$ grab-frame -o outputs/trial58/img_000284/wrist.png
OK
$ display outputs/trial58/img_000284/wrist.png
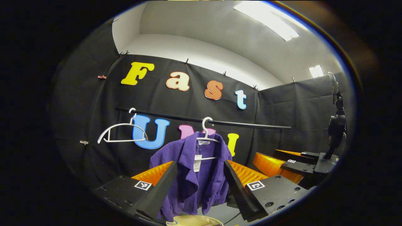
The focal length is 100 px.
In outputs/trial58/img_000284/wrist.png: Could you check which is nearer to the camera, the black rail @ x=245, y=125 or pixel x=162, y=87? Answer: the black rail @ x=245, y=125
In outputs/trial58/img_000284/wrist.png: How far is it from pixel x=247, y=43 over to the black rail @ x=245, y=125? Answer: 226.4 centimeters
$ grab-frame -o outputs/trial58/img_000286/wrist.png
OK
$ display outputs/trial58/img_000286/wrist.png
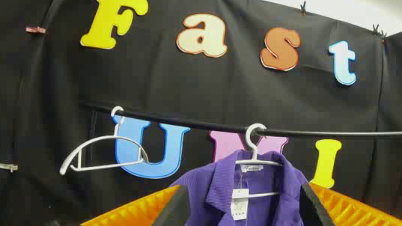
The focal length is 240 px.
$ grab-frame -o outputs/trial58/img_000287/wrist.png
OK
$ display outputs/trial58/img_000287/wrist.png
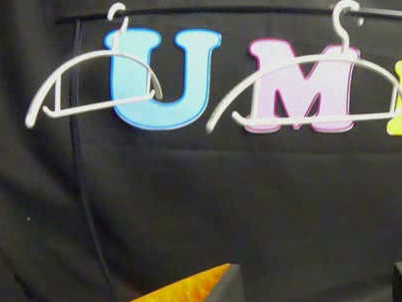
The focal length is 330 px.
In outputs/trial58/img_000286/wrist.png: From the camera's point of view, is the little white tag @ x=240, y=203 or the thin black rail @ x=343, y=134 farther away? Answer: the little white tag
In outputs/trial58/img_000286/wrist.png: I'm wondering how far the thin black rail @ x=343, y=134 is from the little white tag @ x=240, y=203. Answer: 28.3 centimeters
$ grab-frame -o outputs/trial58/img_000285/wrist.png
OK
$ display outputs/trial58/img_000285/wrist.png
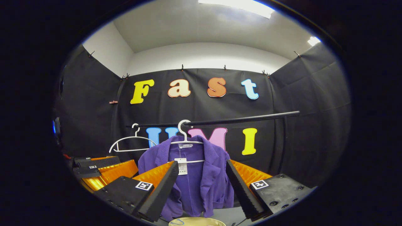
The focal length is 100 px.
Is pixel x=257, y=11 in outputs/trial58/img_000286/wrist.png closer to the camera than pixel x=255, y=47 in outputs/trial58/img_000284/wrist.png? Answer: yes
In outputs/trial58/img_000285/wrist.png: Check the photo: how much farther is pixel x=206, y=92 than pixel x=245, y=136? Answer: 12.8 centimeters
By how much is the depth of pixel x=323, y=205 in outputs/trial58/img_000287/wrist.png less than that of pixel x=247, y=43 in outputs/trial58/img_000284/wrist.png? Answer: 46.4 centimeters
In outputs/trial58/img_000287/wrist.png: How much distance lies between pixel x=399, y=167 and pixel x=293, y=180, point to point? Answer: 38.6 centimeters
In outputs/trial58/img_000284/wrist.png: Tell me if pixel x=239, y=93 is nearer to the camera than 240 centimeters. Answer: yes
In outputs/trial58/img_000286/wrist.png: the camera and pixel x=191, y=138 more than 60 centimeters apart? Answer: yes
